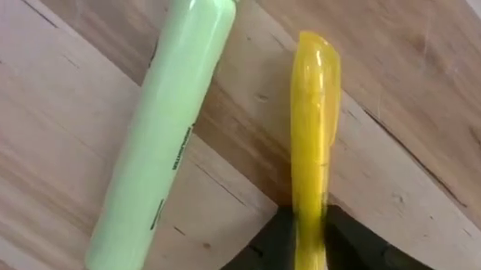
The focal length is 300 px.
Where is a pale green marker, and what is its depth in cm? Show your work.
Pixel: (200, 19)
Endpoints: (130, 126), (184, 144)
Size in the image = √((184 - 130)² + (144 - 126)²) = 57 px
Real size ≈ 1.3 cm
Depth = focal length × real size / size in the image = 300 × 1.3 / 57 = 6.8 cm
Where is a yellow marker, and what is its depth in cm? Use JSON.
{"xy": [316, 93], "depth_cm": 7.2}
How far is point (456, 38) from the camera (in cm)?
7.1
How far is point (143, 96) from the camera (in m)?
0.069
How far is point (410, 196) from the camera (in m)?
0.084
